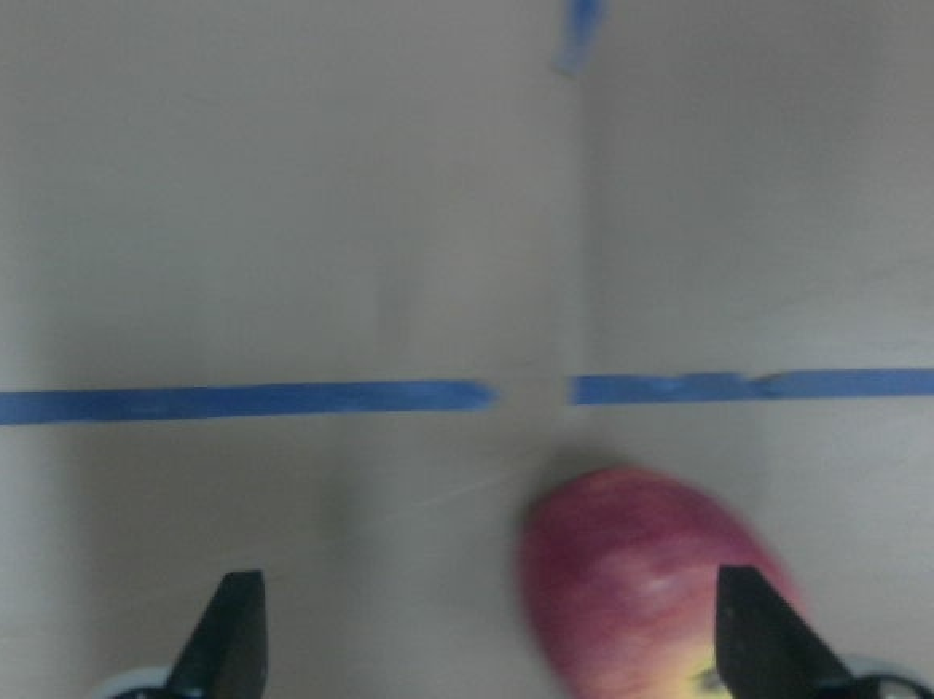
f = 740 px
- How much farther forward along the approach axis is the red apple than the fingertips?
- 1.5 inches
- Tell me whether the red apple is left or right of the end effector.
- right
